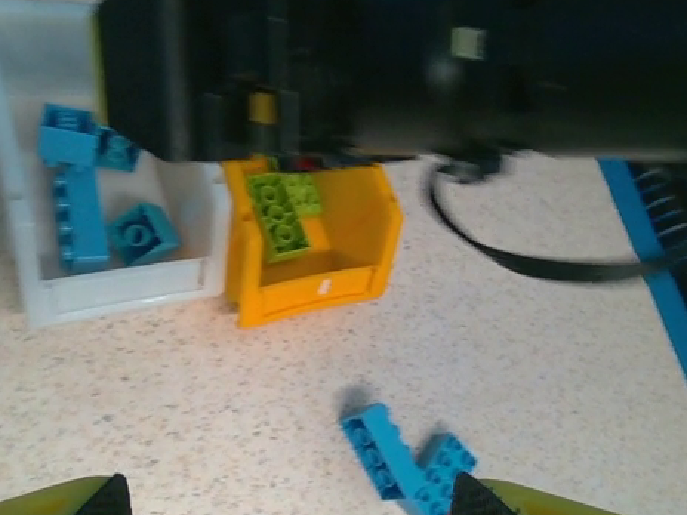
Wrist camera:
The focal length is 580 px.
- I want a half-size crop that includes the part of the white bin located at (33, 45). Which half do I discard, right or left?
A) left
B) right
- B
- Suppose a robot drags the white bin located at (33, 45) a little to the right. Relative to the image, is that toward the centre or away from the centre?
A) toward the centre
B) away from the centre
- A
